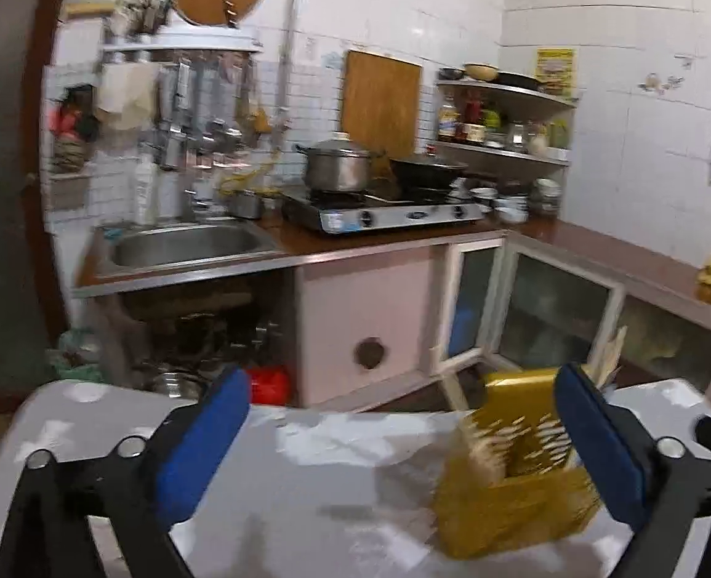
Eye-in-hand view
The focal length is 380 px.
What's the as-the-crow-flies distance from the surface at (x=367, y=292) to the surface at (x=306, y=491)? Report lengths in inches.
36.6 inches
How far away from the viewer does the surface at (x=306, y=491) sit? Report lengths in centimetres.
34.9 centimetres
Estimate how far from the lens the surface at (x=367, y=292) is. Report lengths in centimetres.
125.3 centimetres
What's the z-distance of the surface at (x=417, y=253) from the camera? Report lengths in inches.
51.7 inches
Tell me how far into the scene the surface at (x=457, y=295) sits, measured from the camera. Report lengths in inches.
57.6 inches
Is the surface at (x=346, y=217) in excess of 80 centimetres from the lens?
yes
